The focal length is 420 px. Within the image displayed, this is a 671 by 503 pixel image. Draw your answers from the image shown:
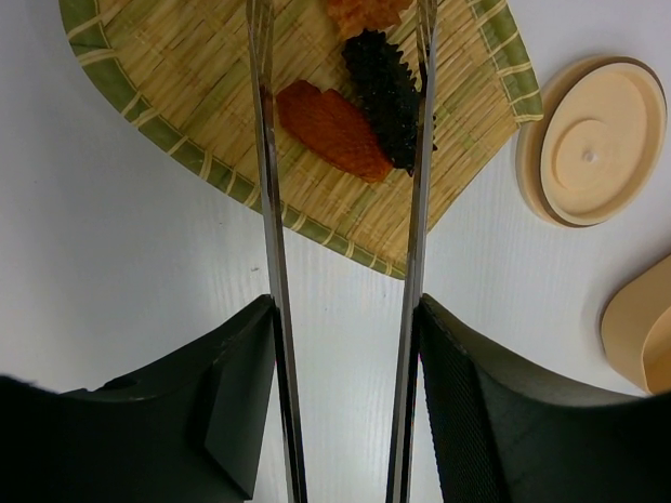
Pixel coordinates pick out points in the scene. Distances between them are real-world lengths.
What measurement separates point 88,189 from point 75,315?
68 millimetres

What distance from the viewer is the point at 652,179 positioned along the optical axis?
31.5 cm

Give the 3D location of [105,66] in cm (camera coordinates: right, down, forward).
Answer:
(-8.9, -7.1, 16.2)

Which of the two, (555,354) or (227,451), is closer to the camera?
(227,451)

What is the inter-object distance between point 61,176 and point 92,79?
62 mm

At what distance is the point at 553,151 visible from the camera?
0.269m

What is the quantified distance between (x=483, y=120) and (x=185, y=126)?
154 mm

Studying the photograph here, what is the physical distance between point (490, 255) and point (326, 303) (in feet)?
0.397

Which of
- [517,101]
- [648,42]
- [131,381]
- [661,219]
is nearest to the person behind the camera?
[131,381]

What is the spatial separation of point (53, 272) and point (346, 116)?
16.6 centimetres

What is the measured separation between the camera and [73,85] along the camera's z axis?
0.189 m

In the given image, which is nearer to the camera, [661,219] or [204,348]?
[204,348]

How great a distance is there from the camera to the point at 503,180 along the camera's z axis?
0.905ft

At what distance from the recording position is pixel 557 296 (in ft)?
1.072

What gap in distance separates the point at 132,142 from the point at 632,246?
0.365m

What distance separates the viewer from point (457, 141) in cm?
23.1

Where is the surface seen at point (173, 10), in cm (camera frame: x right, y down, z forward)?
(-6.9, -10.3, 17.8)

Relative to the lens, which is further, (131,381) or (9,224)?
(9,224)

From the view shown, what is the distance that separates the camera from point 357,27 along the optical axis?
7.46 inches

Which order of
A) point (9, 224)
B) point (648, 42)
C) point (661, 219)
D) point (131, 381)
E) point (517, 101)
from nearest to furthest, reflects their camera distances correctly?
point (131, 381), point (9, 224), point (517, 101), point (648, 42), point (661, 219)

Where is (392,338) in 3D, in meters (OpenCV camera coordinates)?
(0.039, 0.060, 0.291)

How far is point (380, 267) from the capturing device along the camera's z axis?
0.762 ft

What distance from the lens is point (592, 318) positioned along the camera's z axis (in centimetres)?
34.8
